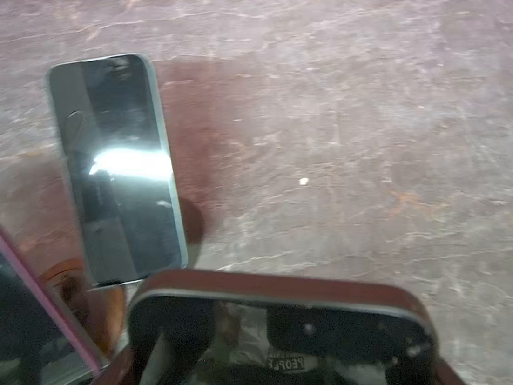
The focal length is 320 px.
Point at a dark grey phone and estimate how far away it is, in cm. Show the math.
Location: (105, 99)
Edges: (69, 178), (170, 158)
Apparent span = √((170 - 69)² + (178 - 158)²) = 103 px
Real span ≈ 7.0 cm
Depth = focal length × real span / apparent span = 320 × 7.0 / 103 = 21.7 cm
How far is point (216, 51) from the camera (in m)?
0.39
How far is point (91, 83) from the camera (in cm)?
20.8
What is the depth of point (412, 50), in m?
0.37
